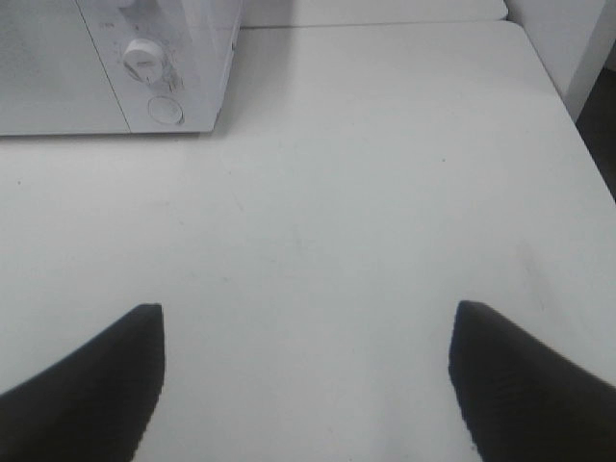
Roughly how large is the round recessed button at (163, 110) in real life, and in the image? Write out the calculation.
Physical size ≈ 3.4 cm
Edge pixels: (148, 110), (181, 110)
Size in pixels = 181 − 148 = 33 px
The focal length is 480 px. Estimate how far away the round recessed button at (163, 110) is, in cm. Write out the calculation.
Distance = focal length × physical size / size in pixels = 480 × 3.4 / 33 = 49.5 cm
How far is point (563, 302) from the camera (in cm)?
39.7
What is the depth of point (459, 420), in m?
0.34
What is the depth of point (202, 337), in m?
0.39
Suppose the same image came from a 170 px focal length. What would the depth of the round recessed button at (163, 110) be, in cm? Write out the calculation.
Distance = focal length × physical size / size in pixels = 170 × 3.4 / 33 = 17.5 cm
